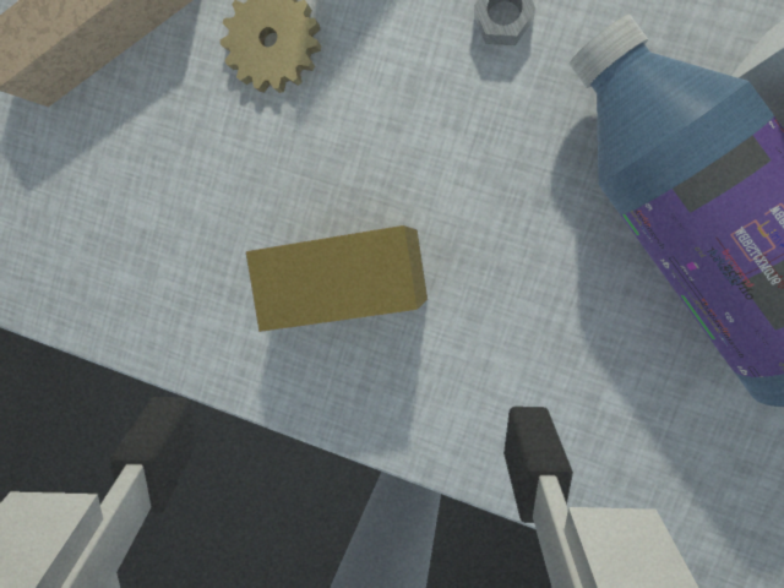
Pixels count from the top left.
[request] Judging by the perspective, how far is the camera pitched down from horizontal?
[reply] Around 80°.
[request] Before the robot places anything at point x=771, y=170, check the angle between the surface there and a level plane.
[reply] Around 17°.
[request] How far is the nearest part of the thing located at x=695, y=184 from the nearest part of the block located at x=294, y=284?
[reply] Around 9 cm.
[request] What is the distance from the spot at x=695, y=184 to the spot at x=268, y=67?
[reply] Around 21 cm.
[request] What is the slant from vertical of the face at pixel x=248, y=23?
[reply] Around 90°.
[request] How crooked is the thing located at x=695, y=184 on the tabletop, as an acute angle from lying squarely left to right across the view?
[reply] Around 54°.
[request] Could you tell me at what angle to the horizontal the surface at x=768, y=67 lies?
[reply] Around 90°.
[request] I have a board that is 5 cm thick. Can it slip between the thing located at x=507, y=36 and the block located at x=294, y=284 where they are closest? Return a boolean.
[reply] True
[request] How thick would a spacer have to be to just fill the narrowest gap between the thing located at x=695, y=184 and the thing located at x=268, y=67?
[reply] Around 13 cm.
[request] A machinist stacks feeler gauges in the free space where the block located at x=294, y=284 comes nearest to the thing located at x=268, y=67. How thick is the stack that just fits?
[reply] Around 8 cm.
